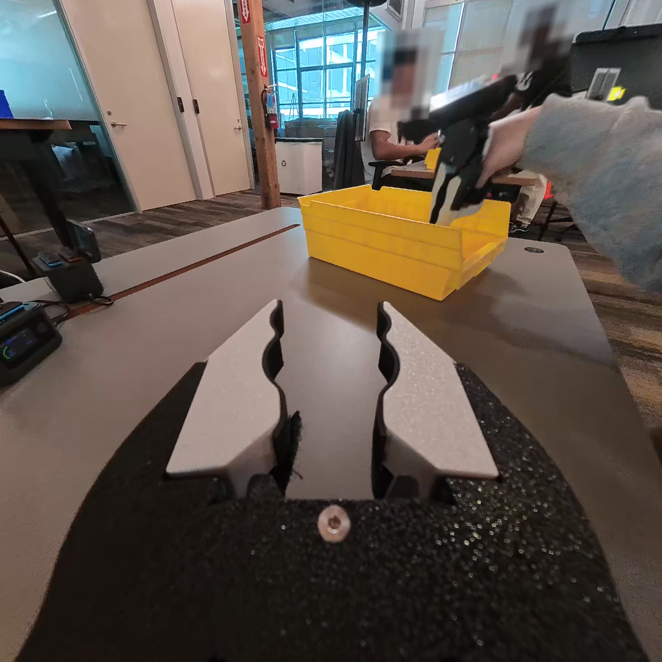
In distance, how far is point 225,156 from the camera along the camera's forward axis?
4.346 m

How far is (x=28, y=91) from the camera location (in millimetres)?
2511

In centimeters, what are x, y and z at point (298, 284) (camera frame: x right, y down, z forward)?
(-5.1, -7.2, 43.2)

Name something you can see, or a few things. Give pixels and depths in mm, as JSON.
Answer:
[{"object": "wooden post", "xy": [259, 107], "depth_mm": 3084}]

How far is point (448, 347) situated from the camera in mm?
308

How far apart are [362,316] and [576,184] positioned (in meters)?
0.278

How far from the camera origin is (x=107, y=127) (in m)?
2.999

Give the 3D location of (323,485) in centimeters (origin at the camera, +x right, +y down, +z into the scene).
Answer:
(-0.5, 10.3, 18.5)

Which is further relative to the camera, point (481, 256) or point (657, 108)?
point (657, 108)

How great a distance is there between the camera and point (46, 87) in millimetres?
2598

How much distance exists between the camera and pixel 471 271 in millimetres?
393

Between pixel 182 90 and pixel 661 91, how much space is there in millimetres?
6092

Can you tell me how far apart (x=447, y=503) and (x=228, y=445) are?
0.168ft

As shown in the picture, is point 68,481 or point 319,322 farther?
point 319,322

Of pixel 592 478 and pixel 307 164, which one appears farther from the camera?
pixel 307 164

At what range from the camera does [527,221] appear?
2.733m

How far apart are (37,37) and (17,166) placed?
112.1cm

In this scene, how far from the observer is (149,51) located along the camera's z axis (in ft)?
10.383
